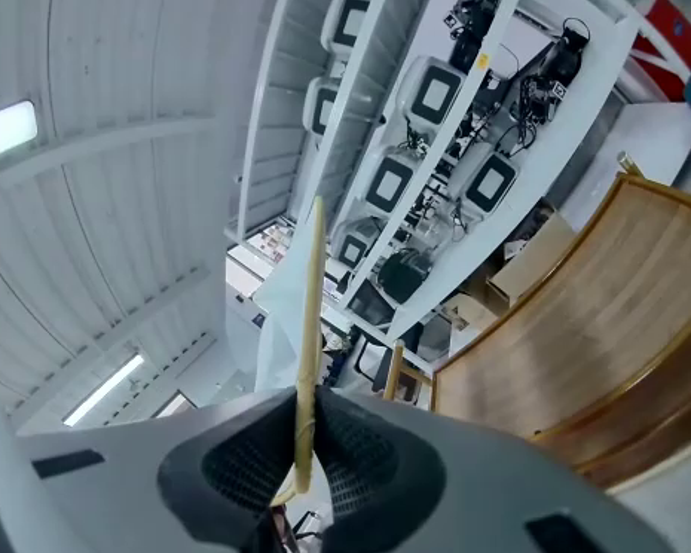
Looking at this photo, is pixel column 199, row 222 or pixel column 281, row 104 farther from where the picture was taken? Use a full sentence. Between pixel column 199, row 222 and pixel column 281, row 104, the object deeper in the scene is pixel column 199, row 222.
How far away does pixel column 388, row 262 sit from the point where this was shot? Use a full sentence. Pixel column 388, row 262 has a depth from the camera of 1.46 metres.
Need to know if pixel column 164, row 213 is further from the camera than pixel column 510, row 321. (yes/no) yes
